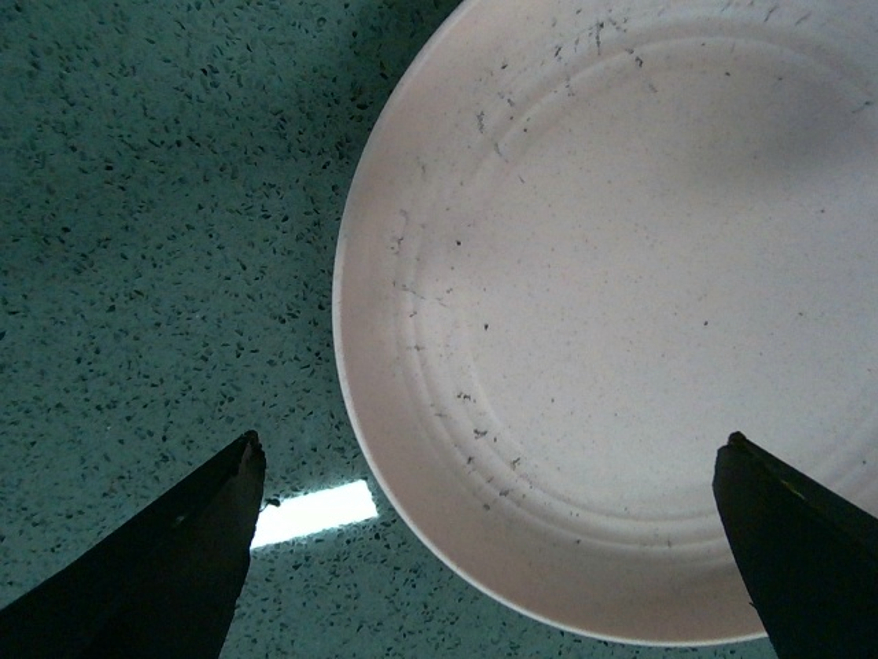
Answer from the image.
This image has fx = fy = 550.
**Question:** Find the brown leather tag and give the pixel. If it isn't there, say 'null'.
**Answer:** null

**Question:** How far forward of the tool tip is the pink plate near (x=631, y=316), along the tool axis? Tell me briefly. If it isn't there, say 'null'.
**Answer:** Around 3.2 inches to go.

